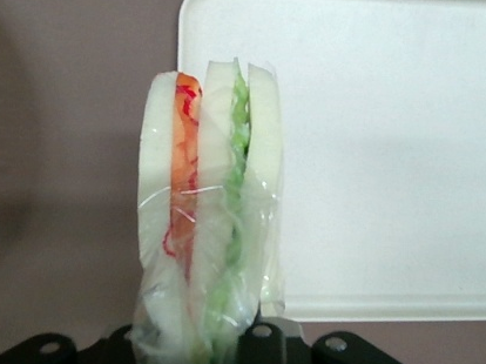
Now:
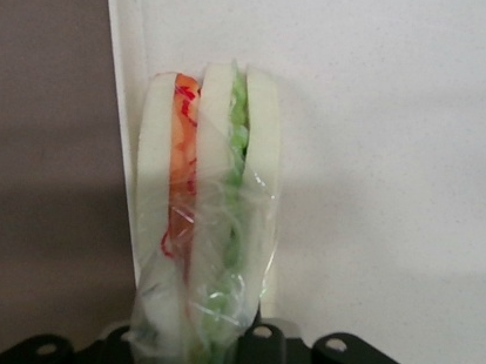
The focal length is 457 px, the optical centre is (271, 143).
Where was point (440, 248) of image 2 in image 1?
[345, 188]
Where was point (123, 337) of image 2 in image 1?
on the gripper
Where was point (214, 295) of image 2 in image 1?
moved
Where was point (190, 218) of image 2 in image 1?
moved
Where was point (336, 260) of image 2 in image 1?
[287, 190]
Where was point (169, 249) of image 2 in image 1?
moved
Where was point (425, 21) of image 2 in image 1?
[347, 64]
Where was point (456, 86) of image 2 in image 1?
[360, 100]
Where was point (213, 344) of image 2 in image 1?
moved
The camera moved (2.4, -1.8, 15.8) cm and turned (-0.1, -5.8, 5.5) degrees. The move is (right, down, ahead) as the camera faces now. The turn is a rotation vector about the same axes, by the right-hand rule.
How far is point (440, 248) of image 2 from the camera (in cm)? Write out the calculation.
Same point in image 1: (345, 188)
Lens distortion: small
Without the rotation = (345, 188) rotated by (0.1, 5.8, -5.5) degrees = (397, 178)
Shift in y = 178 − 248 = -70 px
Pixels from centre = 178 − 143 = 35 px
Depth = (focal length × move down − pixels from centre × move ahead) ÷ shift = (457 × (-1.8) − 35 × 15.8) ÷ (-70) = (-822.6 − 553) ÷ (-70) = -1375.6 ÷ (-70) = 19.7 cm
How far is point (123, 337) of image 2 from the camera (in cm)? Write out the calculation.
Same point in image 1: it moves with the camera, so can't triangulate
Depth by eye ≈ 11.5 cm
